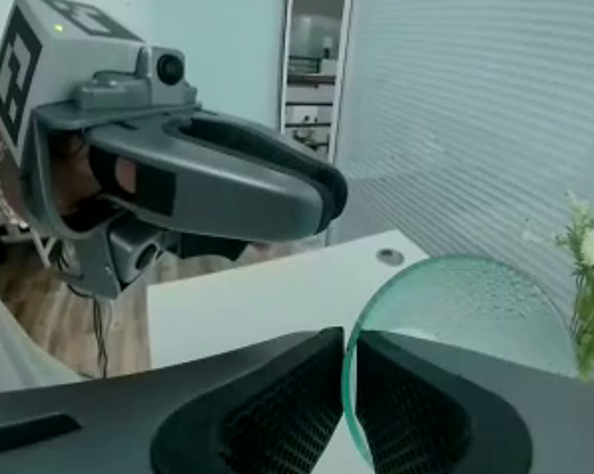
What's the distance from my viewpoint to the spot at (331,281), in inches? 24.3 inches
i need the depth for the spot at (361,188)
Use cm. 107.3 centimetres
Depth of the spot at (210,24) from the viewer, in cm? 145.2 centimetres
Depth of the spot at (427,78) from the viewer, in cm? 65.2 centimetres
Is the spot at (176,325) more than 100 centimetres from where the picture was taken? No
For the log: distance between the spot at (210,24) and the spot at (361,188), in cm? 133.4 centimetres
